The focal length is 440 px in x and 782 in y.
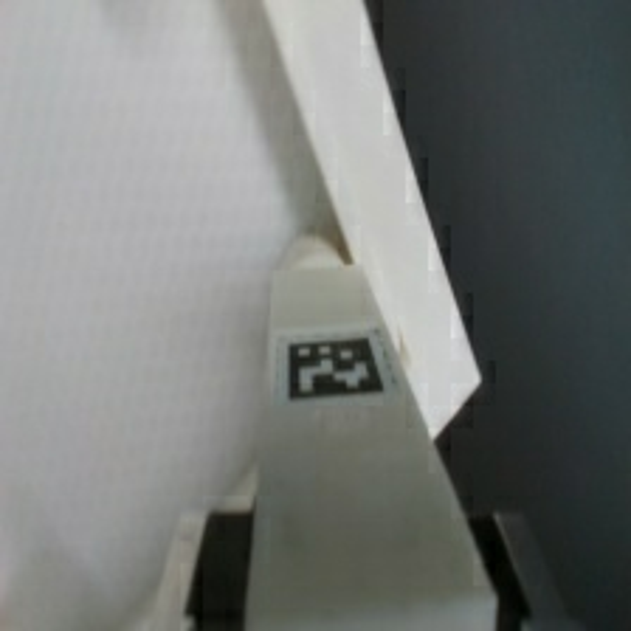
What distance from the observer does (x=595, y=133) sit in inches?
7.42

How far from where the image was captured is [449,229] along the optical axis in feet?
0.61

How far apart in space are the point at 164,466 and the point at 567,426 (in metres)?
0.18

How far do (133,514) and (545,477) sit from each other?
186 millimetres

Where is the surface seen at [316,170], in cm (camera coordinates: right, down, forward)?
(-0.1, -3.1, 17.6)

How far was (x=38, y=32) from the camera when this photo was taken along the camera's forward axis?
16.0cm

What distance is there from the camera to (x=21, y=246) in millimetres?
170

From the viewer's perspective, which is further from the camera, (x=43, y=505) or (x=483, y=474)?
(x=483, y=474)

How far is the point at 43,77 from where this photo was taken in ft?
0.53

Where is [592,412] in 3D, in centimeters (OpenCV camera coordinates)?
(12.7, 2.7, 20.7)

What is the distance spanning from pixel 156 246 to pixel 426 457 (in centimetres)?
13.1

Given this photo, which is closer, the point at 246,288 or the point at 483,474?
the point at 246,288

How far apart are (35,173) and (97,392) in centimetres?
5.2

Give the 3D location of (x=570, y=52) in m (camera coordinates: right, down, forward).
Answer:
(0.102, -0.059, 0.182)

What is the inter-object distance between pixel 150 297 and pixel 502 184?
0.15 metres

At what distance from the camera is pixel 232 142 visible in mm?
172

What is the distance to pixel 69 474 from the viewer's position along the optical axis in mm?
184

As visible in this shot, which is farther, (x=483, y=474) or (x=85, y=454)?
(x=483, y=474)

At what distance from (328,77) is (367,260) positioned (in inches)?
1.49

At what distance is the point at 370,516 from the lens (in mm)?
70

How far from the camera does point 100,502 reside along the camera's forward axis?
187 millimetres
